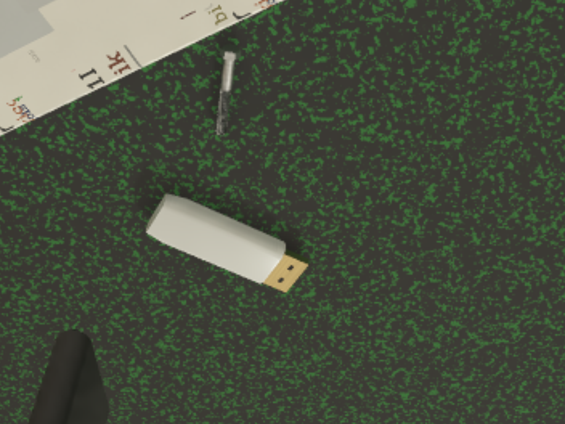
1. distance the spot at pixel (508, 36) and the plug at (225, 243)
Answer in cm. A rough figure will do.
10 cm
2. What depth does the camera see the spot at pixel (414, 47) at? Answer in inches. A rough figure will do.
8 in
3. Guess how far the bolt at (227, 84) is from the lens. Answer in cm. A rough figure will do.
21 cm
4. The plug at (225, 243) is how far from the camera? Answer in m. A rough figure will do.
0.24 m
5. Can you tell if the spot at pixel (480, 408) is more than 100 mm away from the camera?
Yes
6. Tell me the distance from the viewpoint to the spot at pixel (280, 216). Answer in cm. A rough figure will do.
24 cm
